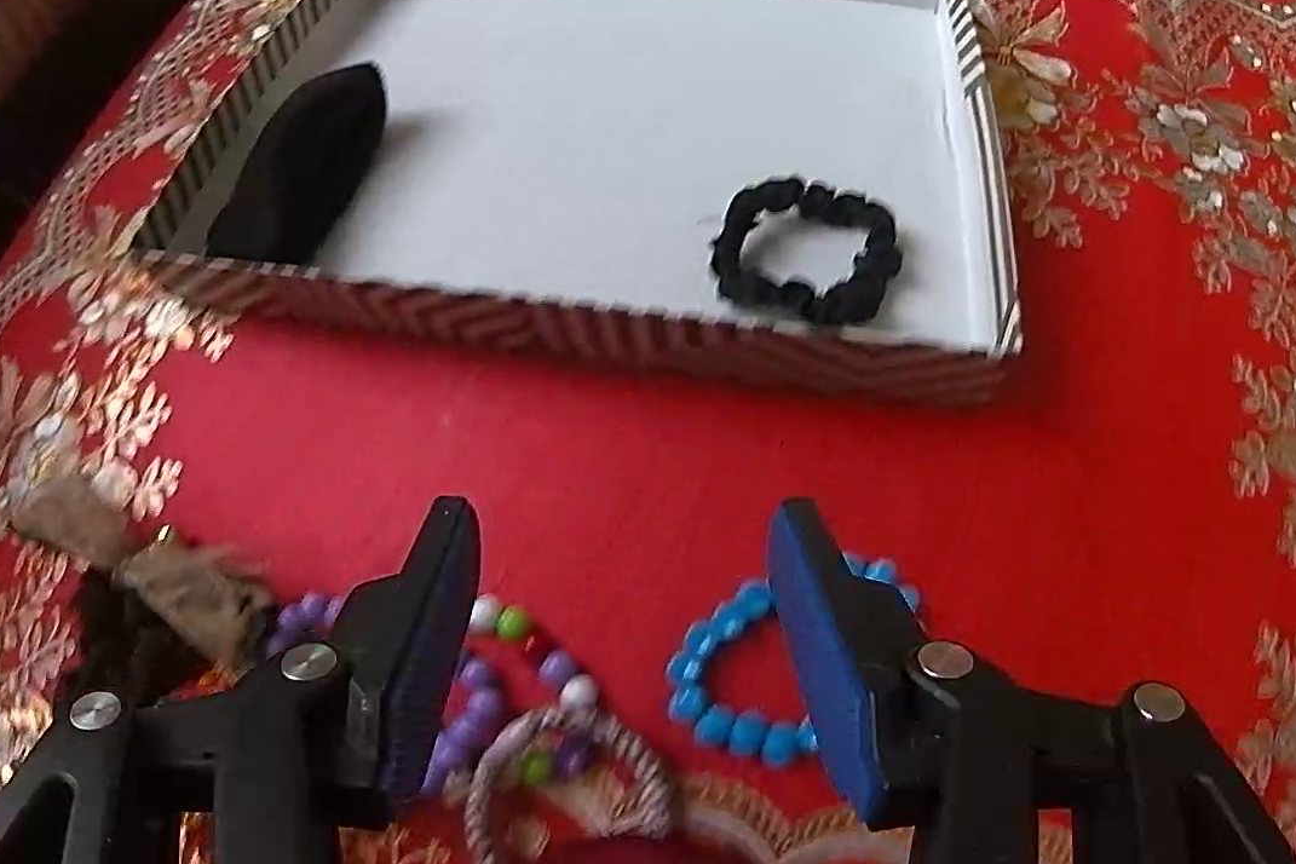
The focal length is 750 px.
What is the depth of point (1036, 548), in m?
0.189
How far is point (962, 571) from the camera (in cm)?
19.0
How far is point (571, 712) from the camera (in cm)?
17.2
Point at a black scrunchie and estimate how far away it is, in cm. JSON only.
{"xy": [857, 297], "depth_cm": 22.8}
